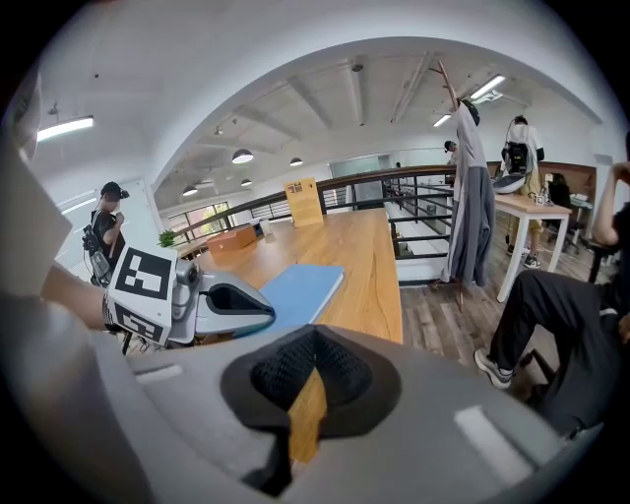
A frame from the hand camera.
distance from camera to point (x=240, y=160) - 2.95m
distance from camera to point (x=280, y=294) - 0.26m
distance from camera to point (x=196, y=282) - 0.16m
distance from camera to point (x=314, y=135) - 5.08m
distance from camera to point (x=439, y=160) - 4.33m
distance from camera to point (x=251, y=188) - 6.83m
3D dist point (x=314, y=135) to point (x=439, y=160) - 5.15m
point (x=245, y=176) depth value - 6.19m
